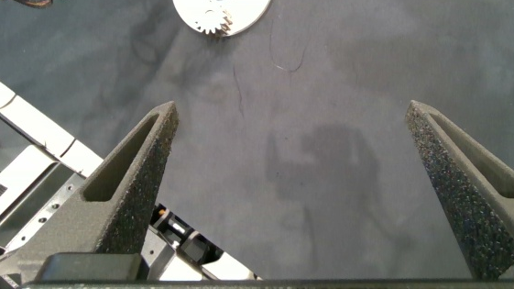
The true width of the small silvery planetary gear seen at (214, 22) is 4 centimeters.
From the viewpoint of this photo, the small silvery planetary gear seen at (214, 22) is 36 centimeters away.
